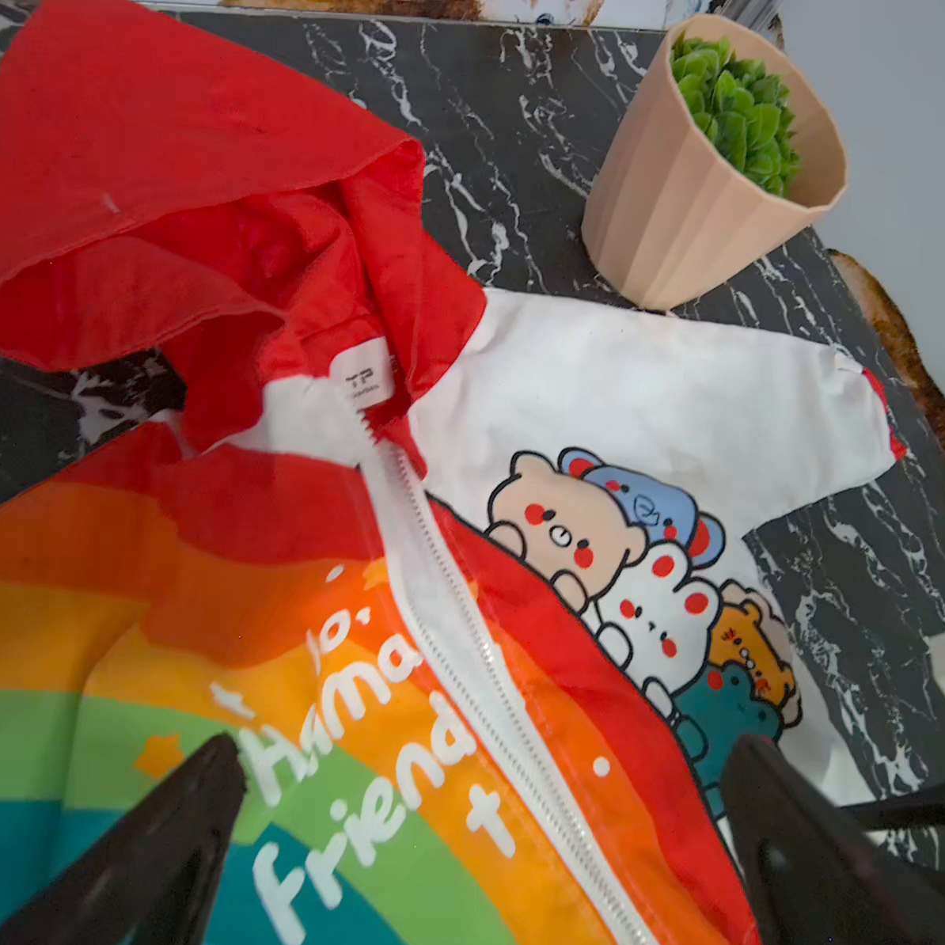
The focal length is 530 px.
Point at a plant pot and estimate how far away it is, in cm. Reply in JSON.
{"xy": [681, 222], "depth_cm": 31.6}
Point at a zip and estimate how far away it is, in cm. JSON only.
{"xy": [470, 670], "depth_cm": 26.1}
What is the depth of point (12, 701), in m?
0.198
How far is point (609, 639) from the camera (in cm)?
29.5
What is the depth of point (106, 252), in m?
0.223
